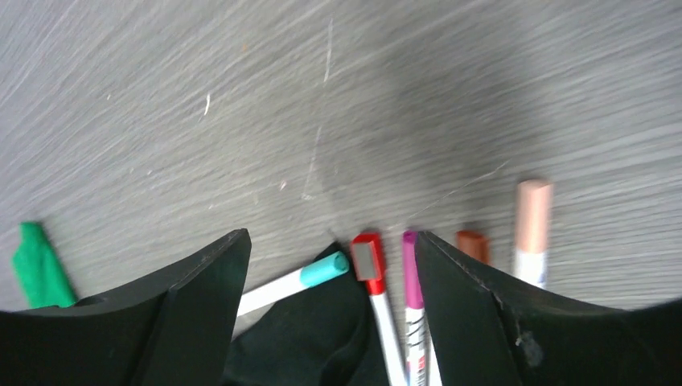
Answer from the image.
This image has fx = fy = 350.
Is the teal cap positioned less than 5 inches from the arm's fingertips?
yes
